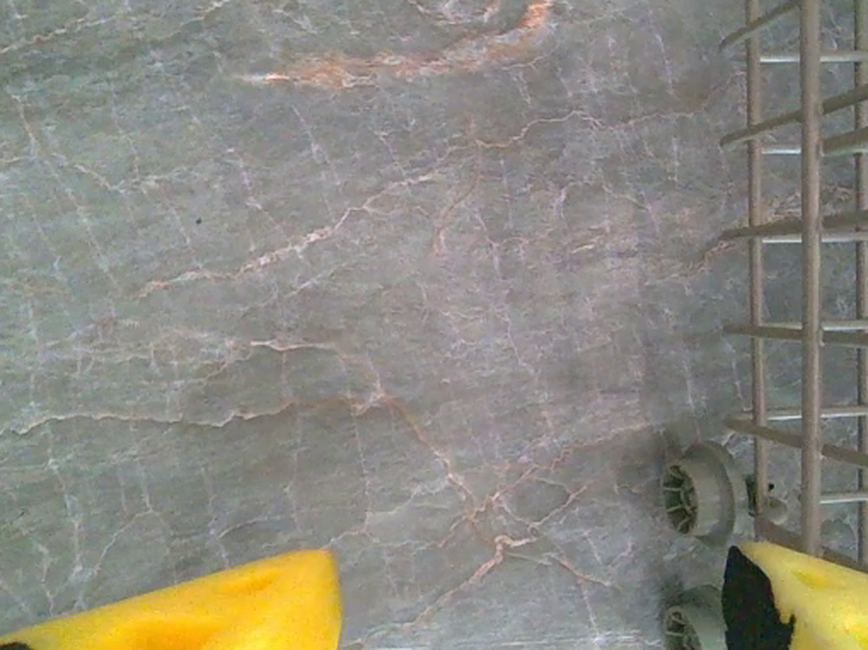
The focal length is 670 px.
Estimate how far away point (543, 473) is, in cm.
23.2
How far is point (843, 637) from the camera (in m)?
0.066
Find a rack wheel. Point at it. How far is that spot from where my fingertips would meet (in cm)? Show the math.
Where the fingertips would meet: at (528, 580), depth: about 9.4 cm
Rack wheel: at (705, 493), depth: about 21.7 cm
Forward = object depth - fingertip depth = 21.7 - 9.4 = 12.3 cm
Right of the fingertips: about 5.9 cm
Down from the fingertips: about 1.8 cm
Distance = sqrt(forward^2 + right^2 + down^2) = sqrt(12.3^2 + 5.9^2 + 1.8^2) = 13.8 cm
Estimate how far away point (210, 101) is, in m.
0.194
